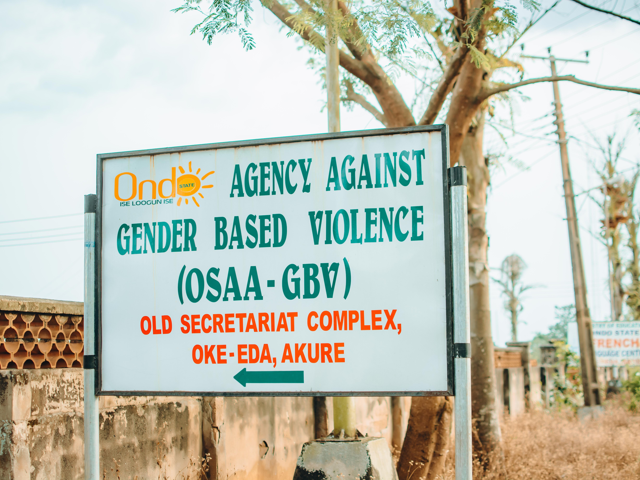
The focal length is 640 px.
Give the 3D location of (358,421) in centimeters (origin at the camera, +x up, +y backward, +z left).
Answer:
(-271, -964, -57)

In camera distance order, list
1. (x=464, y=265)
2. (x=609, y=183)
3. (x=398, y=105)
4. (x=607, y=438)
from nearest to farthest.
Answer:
(x=464, y=265) < (x=398, y=105) < (x=607, y=438) < (x=609, y=183)

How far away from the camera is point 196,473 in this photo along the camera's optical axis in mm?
6085

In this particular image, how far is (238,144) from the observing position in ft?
12.7

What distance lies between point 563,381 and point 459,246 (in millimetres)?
19151

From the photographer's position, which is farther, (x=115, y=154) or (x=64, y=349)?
(x=64, y=349)

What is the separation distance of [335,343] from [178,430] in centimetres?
297

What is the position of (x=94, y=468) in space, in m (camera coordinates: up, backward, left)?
(-1.33, -3.73, 1.31)

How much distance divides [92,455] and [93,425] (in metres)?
0.17

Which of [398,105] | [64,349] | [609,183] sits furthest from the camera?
[609,183]

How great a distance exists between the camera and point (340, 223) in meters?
3.69

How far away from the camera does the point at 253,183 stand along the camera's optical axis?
12.6 feet

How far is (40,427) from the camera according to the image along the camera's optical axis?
14.2 feet

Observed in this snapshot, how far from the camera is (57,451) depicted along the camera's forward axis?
4.47m

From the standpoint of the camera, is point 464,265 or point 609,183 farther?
point 609,183

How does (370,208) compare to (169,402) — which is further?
(169,402)

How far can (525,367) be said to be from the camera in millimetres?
19597

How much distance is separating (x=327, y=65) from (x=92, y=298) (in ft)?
12.2

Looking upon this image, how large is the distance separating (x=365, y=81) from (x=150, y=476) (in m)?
5.16

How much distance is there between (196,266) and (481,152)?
7.17 metres

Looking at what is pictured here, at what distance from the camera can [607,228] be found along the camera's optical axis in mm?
25692

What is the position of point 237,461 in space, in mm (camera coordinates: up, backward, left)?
(-2291, -6636, 856)

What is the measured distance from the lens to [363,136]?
370cm
